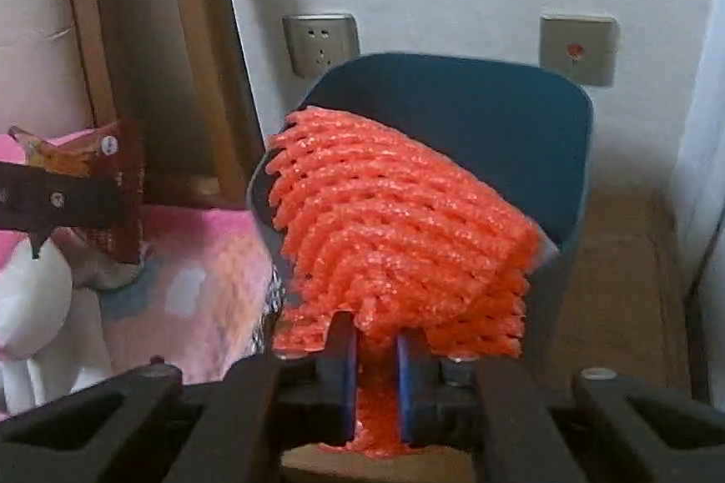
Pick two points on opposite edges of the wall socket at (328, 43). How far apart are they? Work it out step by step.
Real size ≈ 8.4 cm
Edge pixels: (287, 47), (358, 41)
Size in the image = √((358 − 287)² + (47 − 41)²) = 71 px
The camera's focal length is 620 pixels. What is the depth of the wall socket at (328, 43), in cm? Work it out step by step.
Distance from the camera = focal length × real size / size in the image = 620 × 8.4 / 71 = 73.4 cm
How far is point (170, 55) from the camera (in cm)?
64.7
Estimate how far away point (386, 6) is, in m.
0.65
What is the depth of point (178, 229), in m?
0.75
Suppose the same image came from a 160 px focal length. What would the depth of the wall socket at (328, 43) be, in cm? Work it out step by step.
Distance from the camera = focal length × real size / size in the image = 160 × 8.4 / 71 = 18.9 cm
